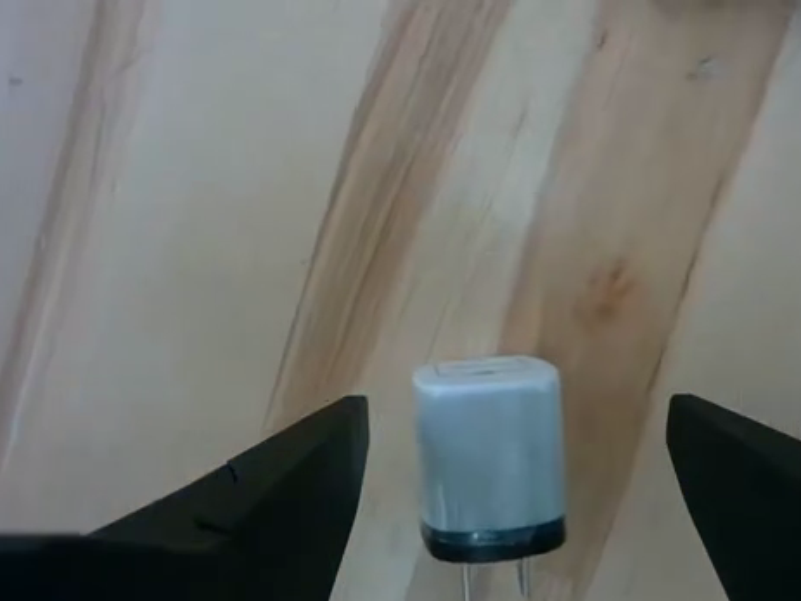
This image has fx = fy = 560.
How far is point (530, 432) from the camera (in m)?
0.102
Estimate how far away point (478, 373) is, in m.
0.106
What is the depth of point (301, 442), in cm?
8.2
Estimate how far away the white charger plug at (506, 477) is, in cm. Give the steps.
True size ~ 2.7 cm
Opposite edges: (423, 482), (565, 474)
Apparent size = sqrt((565 - 423)**2 + (482 - 474)**2) = 142 px
Depth = focal length * true size / apparent size = 560 * 2.7 / 142 = 10.6 cm
